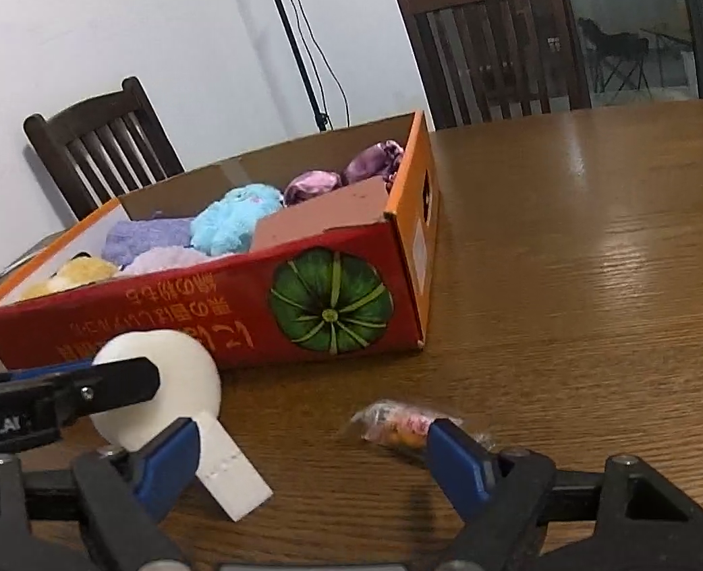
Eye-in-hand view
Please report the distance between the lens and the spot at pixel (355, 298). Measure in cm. 22.6 centimetres
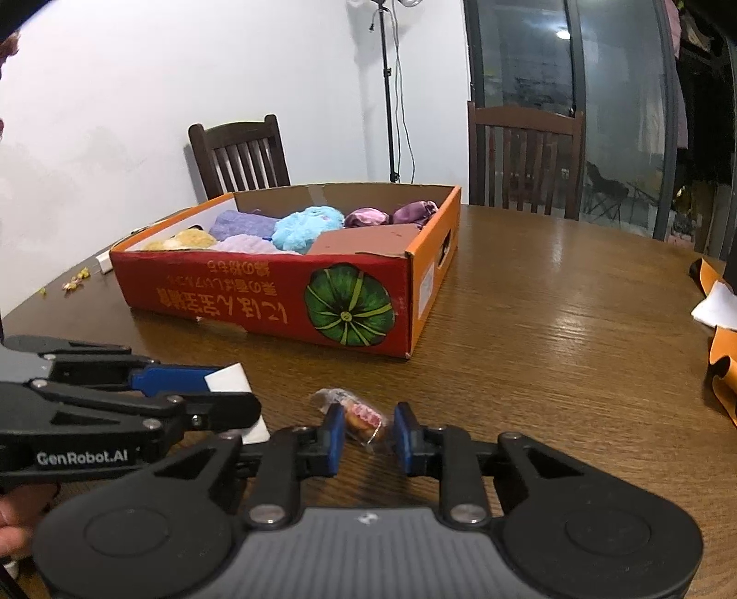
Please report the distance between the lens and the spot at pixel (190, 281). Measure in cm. 24.5 centimetres
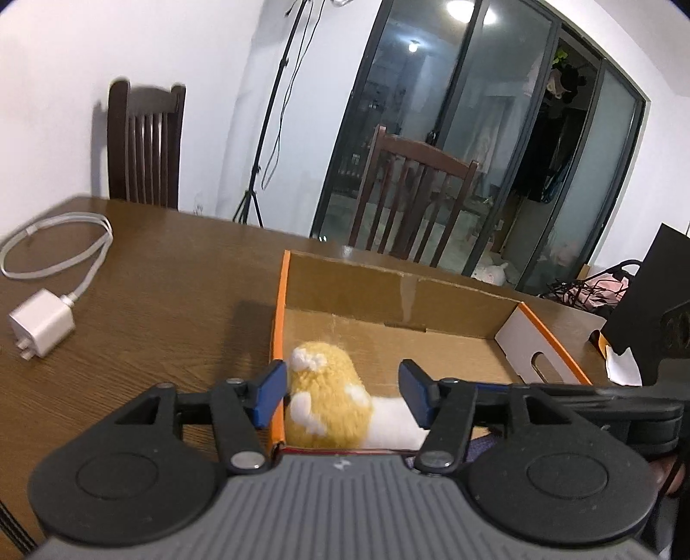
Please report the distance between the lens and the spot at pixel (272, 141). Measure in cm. 158.8 centimetres
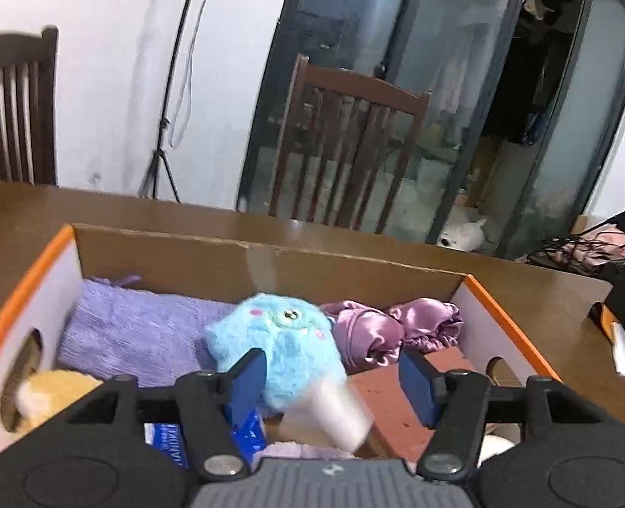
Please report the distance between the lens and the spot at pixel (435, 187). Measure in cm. 210.8 centimetres
